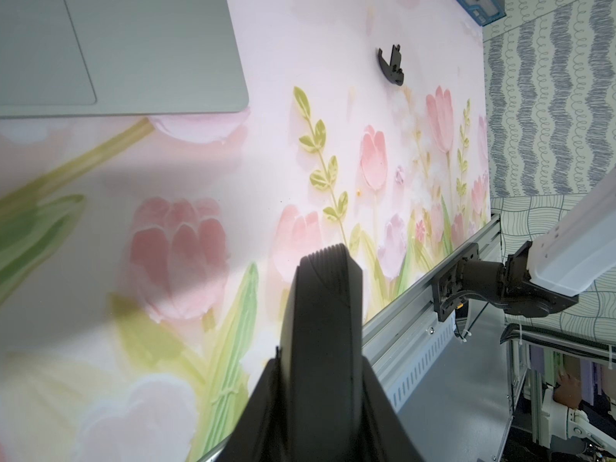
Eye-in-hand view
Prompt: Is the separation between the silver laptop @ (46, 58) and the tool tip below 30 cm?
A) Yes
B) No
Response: A

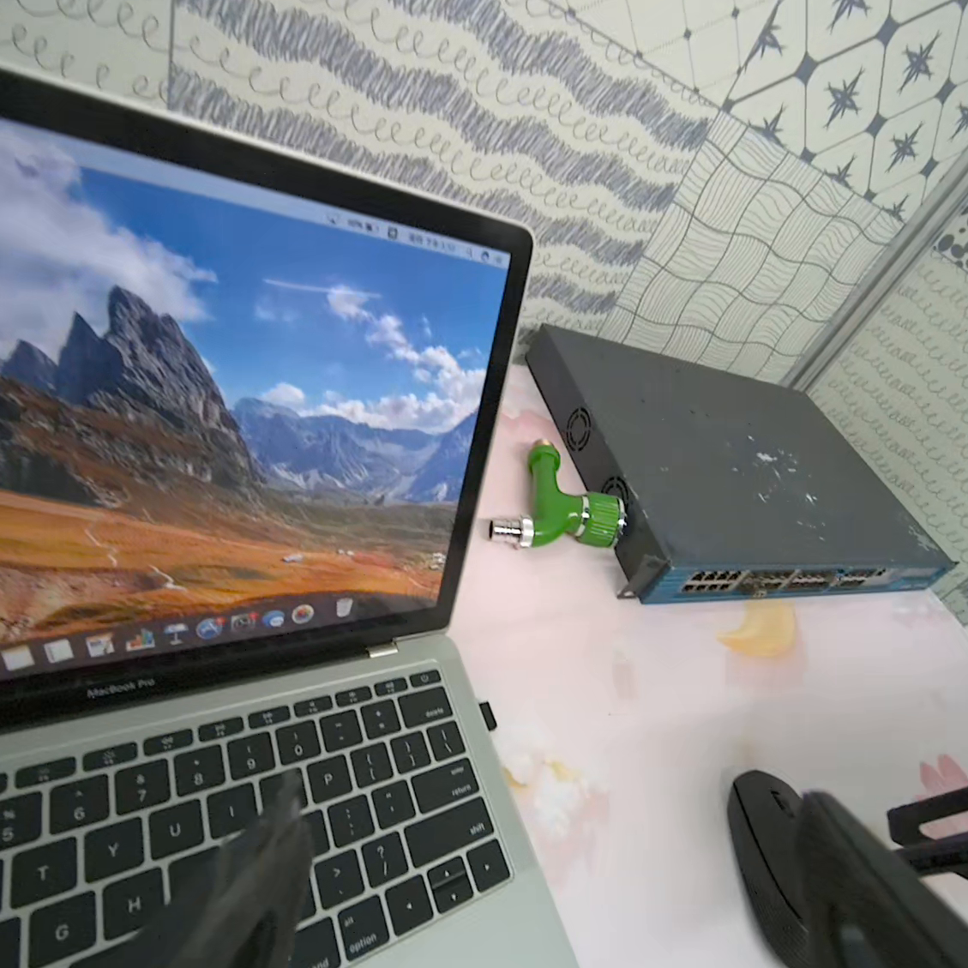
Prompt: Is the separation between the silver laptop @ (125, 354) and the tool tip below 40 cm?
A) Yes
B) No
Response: A

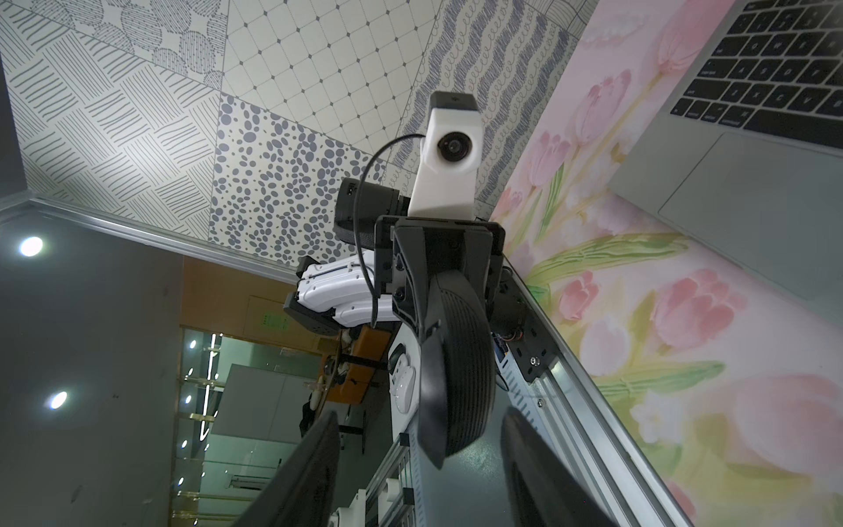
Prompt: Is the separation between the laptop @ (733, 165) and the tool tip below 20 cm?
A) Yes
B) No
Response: B

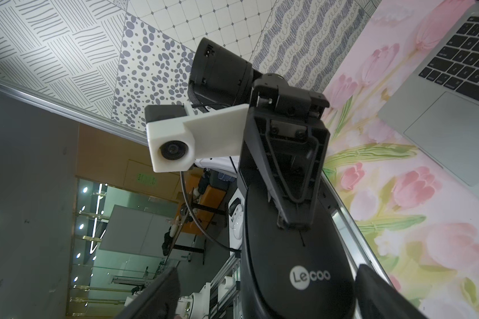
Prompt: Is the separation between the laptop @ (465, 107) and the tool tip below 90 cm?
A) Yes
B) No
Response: A

